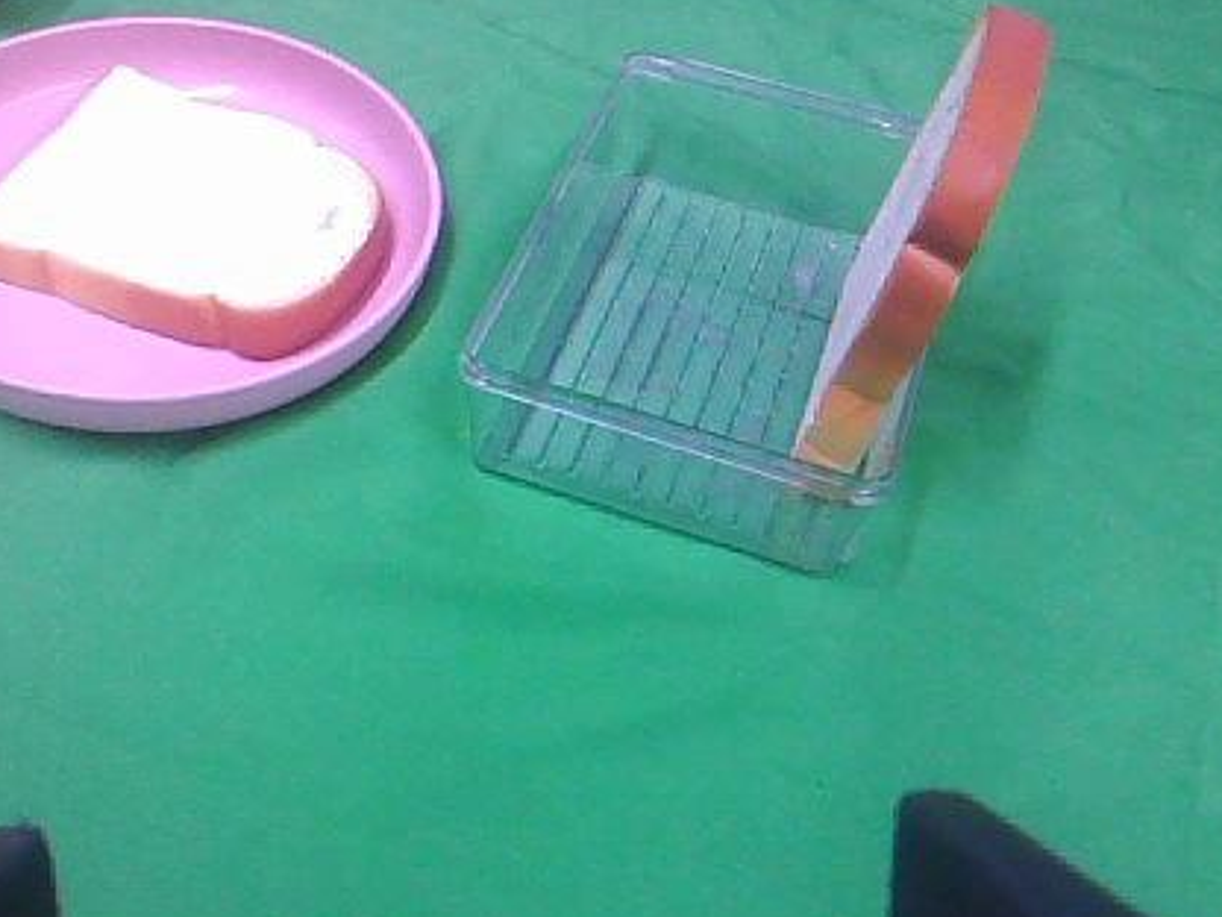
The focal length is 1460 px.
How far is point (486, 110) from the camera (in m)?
0.601
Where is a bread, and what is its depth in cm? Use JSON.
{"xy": [183, 216], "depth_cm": 50.0}
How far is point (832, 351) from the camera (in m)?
0.468
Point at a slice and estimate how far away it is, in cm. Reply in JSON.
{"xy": [941, 201], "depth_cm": 39.5}
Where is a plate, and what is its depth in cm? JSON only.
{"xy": [27, 354], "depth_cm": 48.8}
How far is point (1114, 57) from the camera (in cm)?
65.6
